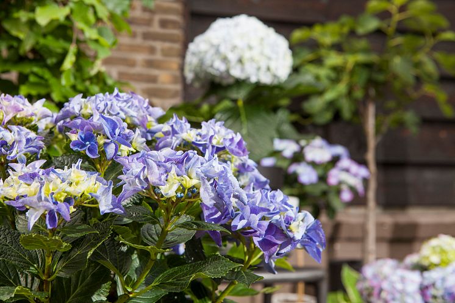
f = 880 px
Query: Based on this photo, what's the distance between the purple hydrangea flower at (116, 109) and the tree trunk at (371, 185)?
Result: 230.4 cm.
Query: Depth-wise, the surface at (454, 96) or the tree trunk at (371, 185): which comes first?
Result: The tree trunk at (371, 185).
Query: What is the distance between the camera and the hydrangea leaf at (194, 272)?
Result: 119.0 cm.
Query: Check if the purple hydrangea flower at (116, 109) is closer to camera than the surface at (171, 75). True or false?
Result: True.
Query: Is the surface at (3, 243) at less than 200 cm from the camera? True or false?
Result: True.
